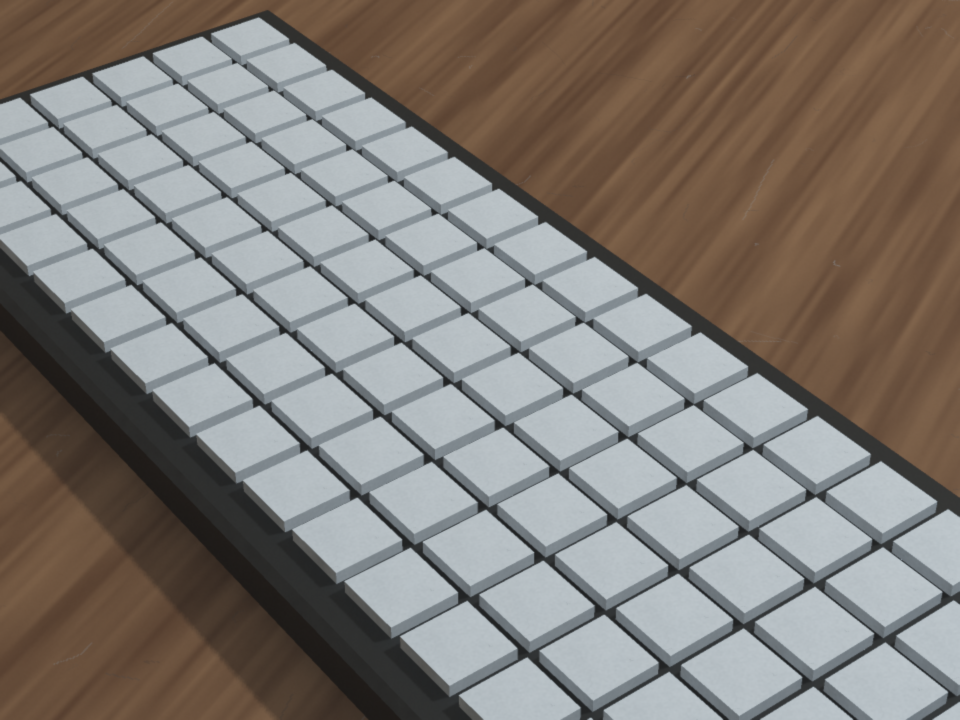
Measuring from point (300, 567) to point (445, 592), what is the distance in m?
0.03

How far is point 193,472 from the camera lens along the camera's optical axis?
1.414 ft

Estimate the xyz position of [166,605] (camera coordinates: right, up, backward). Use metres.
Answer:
(-0.065, -0.051, -0.419)

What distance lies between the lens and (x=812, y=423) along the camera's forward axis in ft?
1.44

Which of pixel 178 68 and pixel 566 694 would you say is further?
pixel 178 68

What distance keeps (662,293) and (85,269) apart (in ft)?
0.45

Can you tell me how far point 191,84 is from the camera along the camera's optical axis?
55.6 cm

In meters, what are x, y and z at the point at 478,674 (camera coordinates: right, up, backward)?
(0.000, -0.059, -0.382)

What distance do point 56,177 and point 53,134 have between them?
0.070ft

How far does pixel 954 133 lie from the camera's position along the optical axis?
0.57 meters

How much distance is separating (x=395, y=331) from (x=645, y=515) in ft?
0.28

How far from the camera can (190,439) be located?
17.31 inches

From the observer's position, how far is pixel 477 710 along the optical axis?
37.3 centimetres

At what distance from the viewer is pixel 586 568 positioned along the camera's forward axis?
40.3cm

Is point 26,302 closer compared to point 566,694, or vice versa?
point 566,694

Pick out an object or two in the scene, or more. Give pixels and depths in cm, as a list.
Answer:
- keyboard (452, 411): 44.3 cm

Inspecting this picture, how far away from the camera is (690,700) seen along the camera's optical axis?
37.5 cm

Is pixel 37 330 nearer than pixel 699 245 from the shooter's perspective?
Yes
